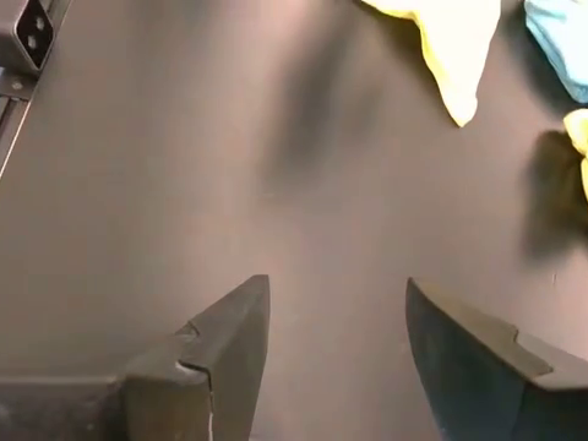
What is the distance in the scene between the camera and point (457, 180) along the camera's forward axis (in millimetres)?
399

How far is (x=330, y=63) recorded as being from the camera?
0.401 m

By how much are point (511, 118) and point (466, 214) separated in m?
0.153

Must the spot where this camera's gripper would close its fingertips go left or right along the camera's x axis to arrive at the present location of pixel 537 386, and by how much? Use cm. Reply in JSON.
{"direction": "right", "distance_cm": 2.1}

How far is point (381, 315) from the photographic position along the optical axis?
0.330 meters

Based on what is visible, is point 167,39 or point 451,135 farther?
point 451,135

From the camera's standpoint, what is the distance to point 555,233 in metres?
0.415

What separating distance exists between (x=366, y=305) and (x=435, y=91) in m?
0.255

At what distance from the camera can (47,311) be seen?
0.265 meters

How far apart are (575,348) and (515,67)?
0.333m

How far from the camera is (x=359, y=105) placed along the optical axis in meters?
0.394

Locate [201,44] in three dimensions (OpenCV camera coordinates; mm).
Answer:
(-84, -161, 365)

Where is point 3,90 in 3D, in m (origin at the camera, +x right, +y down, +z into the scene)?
(-0.220, -0.099, 0.304)

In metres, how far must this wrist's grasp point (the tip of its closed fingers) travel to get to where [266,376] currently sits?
0.207

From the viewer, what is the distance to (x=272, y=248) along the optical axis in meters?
0.322

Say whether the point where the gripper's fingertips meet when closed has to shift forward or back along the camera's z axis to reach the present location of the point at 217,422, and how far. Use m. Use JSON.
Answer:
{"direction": "back", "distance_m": 0.047}

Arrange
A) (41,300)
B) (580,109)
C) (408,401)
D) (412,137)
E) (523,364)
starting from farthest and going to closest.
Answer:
(580,109) > (412,137) > (408,401) > (41,300) > (523,364)

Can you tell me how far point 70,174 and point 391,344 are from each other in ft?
0.928

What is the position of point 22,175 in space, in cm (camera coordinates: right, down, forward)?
(-19.5, -3.2, 28.8)

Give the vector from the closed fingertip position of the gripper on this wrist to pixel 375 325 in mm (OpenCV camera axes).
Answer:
(54, 67, 217)

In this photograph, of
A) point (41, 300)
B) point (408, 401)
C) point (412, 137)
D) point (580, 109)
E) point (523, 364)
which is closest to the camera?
point (523, 364)

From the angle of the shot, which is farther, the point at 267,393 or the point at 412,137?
the point at 412,137

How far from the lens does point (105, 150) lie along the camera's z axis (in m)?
0.310

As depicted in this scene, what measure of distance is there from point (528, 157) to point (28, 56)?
19.09 inches

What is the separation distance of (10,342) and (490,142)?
0.464 meters

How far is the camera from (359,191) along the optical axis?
36.3 centimetres

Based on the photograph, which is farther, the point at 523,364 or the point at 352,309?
the point at 352,309
